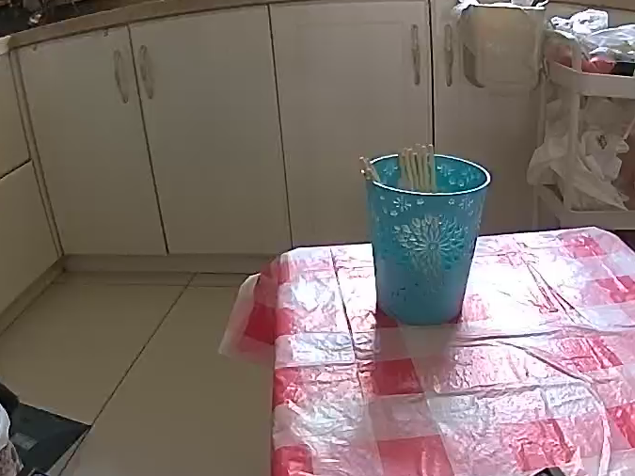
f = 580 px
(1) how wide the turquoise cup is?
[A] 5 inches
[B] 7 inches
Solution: [A] 5 inches
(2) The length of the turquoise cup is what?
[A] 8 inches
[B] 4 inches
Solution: [A] 8 inches
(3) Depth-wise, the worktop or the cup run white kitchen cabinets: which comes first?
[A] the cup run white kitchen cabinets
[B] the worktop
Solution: [B] the worktop
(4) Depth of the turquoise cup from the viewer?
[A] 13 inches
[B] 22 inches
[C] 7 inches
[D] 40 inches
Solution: [B] 22 inches
